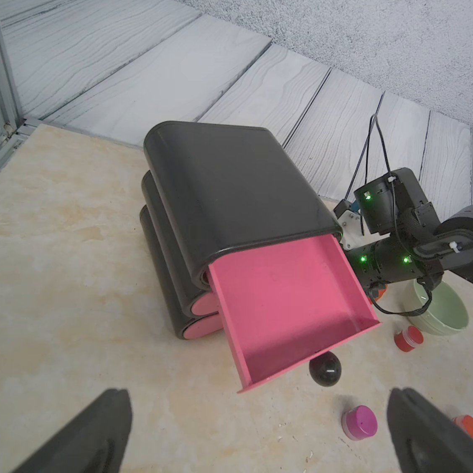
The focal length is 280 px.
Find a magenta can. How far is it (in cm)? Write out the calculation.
Position in the image: (359, 423)
Edge pixels: (342, 428), (375, 417)
Size in the image = √((375 - 342)² + (428 - 417)²) = 35 px
Actual size ≈ 4.4 cm
Depth = focal length · actual size / size in the image = 280 · 4.4 / 35 = 35.2 cm
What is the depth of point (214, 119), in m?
0.556
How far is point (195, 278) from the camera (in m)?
0.262
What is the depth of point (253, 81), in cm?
51.9
